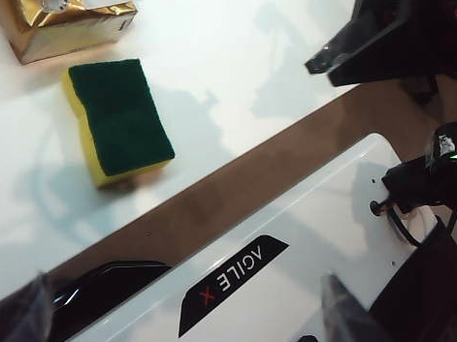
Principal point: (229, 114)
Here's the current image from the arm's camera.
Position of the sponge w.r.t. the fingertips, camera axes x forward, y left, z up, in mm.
[295, 88, 33]

